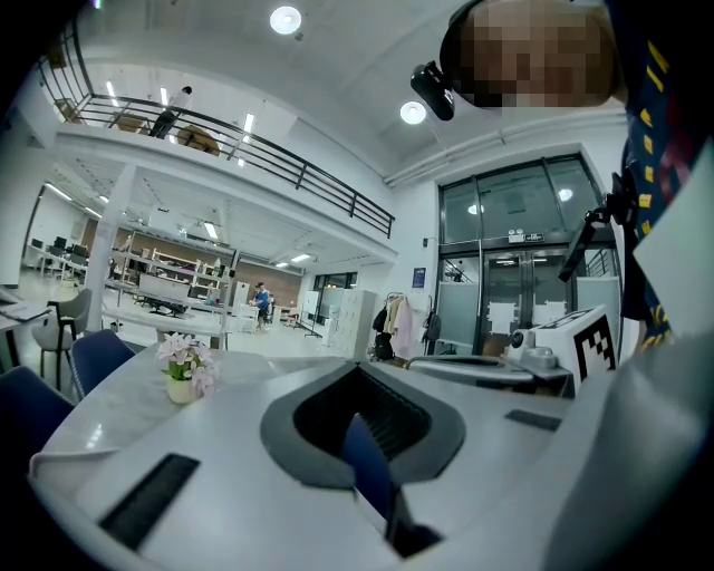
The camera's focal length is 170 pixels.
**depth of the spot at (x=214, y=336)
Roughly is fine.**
6 ft.

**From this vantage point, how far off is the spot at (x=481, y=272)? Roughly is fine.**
9 ft.

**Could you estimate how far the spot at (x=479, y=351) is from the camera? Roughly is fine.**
8 ft.

